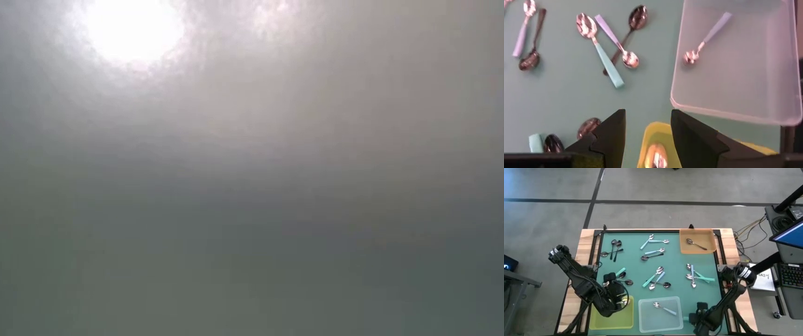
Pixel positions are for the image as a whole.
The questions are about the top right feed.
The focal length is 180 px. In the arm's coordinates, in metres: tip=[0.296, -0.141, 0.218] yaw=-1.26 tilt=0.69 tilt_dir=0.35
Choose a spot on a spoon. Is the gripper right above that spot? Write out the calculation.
Spoon: at (655, 159)
Where the gripper would land: (643, 136)
Gap right in the image ≈ 0.020 m
Gap up in the image ≈ -0.037 m
Image right, in the arm's axes = (cos(yaw), sin(yaw)) = (cos(-1.26), sin(-1.26)) = (0.306, -0.952)
Image up, in the arm's axes = (-sin(yaw), cos(yaw)) = (0.952, 0.306)
Move = gap right * image right + gap up * image up = 0.020 * (0.306, -0.952) + (-0.037) * (0.952, 0.306) = (-0.029, -0.030) m
Target = tip + move = (0.296, -0.141) + (-0.029, -0.030) = (0.267, -0.171) m
Distance to move = sqrt((-0.029)^2 + (-0.030)^2) = 0.042 m
Lined up (within 0.02 m)? 0.042 >= 0.02, so no
